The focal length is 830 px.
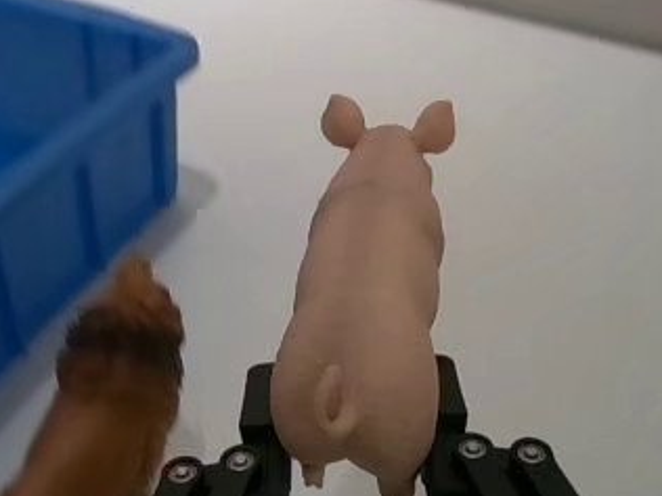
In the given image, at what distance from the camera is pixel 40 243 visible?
0.274 metres

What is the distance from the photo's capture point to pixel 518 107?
44.5 cm

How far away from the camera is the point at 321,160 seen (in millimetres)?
392

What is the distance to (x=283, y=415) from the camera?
15.3 cm

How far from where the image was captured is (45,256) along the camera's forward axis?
279mm

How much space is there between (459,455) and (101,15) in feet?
0.830

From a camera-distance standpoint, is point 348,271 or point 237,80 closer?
point 348,271

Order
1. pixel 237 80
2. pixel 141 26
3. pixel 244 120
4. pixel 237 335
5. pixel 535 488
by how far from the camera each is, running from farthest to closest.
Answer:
pixel 237 80
pixel 244 120
pixel 141 26
pixel 237 335
pixel 535 488

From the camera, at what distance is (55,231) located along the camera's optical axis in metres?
0.280

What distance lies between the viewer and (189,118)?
16.19 inches

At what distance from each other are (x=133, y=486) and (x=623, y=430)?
16.7cm

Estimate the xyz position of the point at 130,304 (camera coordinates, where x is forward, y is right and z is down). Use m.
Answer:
(0.220, -0.053, 0.015)

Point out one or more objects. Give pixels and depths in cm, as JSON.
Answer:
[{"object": "pale pink pig doll", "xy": [369, 268], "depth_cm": 16.3}]

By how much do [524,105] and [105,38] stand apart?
0.230 meters

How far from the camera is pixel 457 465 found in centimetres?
15.2

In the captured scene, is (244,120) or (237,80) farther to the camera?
(237,80)

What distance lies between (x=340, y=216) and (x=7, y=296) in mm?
140

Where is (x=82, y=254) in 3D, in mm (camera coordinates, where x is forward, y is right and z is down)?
(303, -91, 2)
